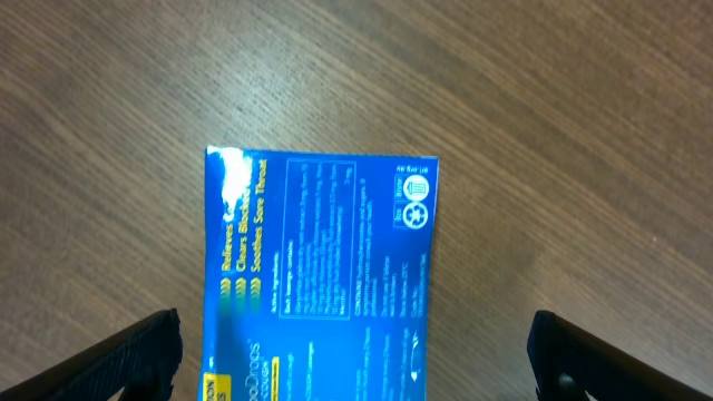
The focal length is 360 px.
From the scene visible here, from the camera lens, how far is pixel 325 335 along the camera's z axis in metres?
0.148

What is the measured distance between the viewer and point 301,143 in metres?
0.156

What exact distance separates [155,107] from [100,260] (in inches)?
2.72

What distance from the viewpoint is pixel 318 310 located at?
14.8 centimetres

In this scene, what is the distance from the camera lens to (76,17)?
0.510ft

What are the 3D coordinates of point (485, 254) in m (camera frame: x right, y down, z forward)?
(0.055, 0.023, 0.156)

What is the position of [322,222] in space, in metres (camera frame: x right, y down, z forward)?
(-0.015, 0.009, 0.149)

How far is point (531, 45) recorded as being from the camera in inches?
6.28

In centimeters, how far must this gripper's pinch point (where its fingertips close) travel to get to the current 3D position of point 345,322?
5.6

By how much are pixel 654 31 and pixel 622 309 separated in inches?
4.91

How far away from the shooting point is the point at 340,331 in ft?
0.488

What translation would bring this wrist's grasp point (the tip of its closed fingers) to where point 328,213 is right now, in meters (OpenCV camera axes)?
(-0.011, -0.029, 0.054)

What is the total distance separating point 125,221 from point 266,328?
0.076 m

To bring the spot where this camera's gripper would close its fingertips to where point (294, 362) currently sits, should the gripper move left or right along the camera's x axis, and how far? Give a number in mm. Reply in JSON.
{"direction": "left", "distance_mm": 25}

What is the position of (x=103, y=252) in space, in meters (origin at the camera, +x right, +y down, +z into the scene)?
(-0.109, 0.022, 0.153)

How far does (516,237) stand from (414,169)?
0.176ft

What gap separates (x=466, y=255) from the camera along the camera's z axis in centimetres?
15.6

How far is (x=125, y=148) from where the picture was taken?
0.506 feet

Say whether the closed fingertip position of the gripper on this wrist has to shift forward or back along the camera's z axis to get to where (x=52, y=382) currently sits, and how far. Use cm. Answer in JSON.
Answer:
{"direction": "back", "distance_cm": 3.6}

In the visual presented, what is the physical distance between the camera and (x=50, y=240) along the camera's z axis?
5.99 inches

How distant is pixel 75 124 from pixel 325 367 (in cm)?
14.9

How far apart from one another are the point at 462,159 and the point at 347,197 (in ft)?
0.175
